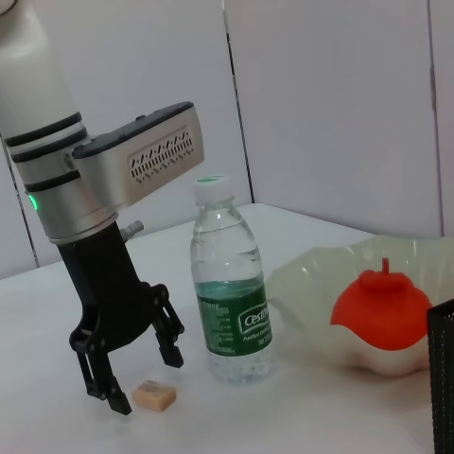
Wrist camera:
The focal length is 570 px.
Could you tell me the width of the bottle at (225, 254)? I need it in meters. The bottle at (225, 254): about 0.057 meters.
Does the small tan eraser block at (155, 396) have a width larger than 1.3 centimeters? yes
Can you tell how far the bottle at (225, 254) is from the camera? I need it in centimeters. It's about 46.7 centimeters away.
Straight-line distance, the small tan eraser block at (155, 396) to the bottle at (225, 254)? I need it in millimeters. 132 millimeters
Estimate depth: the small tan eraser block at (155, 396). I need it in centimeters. Maybe 47.8 centimeters.
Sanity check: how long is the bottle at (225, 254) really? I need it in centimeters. Looks like 17.8 centimeters.
